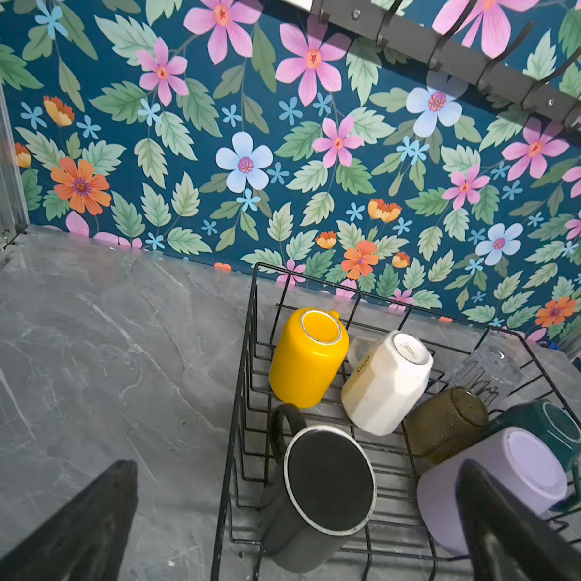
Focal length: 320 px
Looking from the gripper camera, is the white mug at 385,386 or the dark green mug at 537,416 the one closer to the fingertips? white mug
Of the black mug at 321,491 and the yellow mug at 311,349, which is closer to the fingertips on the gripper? black mug
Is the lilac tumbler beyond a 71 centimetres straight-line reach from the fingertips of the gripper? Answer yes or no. no
